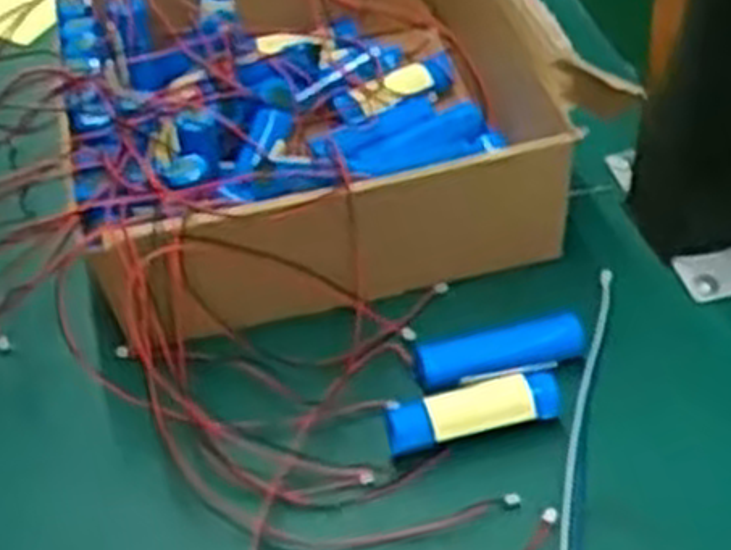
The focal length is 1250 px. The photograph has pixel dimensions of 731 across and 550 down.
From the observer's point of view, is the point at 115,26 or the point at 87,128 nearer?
the point at 87,128

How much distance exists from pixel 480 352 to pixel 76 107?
205mm

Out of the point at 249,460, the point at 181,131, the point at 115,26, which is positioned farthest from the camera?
the point at 115,26

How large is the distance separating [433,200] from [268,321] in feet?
0.302

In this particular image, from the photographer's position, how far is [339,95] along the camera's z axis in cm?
61.1

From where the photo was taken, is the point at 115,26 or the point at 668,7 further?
the point at 115,26

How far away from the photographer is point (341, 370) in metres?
0.510

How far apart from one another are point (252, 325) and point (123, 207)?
3.30 inches

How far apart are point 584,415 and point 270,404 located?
4.96 inches

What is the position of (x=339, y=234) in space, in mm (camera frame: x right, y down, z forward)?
(-11, -16, 508)

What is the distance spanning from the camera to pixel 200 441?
48.3 centimetres

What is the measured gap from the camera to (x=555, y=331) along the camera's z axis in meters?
0.516

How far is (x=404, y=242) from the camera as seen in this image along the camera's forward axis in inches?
20.70

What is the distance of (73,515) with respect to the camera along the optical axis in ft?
1.628

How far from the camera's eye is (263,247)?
1.623 ft

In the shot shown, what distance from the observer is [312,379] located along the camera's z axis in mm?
504

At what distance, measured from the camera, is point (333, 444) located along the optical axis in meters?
0.489

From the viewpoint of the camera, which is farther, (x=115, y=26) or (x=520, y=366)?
(x=115, y=26)

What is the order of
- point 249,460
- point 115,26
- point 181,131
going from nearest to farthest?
point 249,460
point 181,131
point 115,26

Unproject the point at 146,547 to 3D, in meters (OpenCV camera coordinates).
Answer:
(-0.085, 0.106, 0.480)

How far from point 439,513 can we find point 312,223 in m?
0.123

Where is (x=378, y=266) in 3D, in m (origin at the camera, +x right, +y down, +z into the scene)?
(0.005, -0.003, 0.530)

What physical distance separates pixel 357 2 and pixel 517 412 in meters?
0.236
